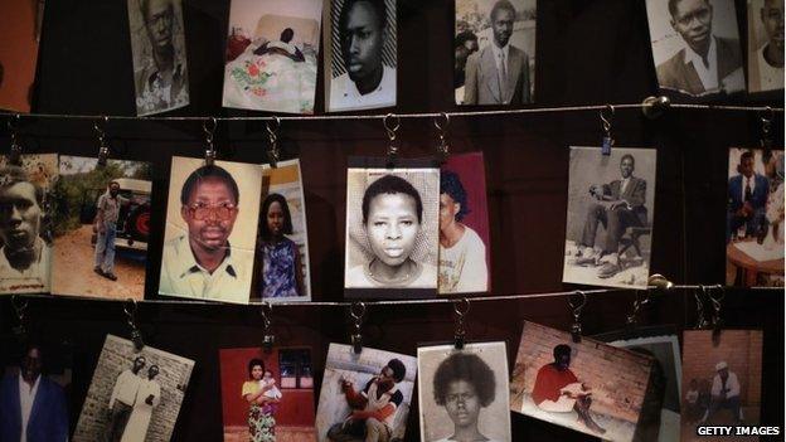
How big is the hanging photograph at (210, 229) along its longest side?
Roughly 15 cm

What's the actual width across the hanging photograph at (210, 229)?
Roughly 9 cm

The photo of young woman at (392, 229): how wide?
Roughly 9 cm

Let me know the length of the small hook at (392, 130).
Roughly 6 cm

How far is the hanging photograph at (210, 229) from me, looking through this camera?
Roughly 123 cm

